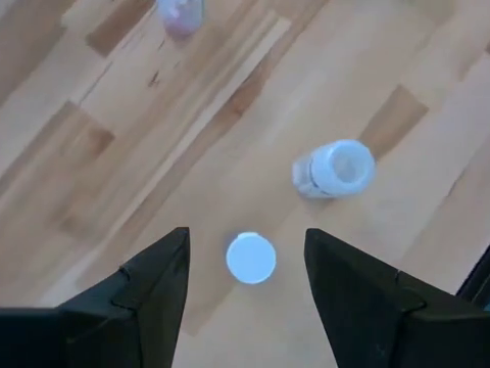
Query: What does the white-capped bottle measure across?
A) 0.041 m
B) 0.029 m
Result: B) 0.029 m
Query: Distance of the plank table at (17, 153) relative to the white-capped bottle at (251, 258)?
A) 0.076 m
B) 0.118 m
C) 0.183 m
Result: C) 0.183 m
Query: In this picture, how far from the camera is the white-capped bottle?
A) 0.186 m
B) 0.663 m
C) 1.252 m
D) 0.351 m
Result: A) 0.186 m
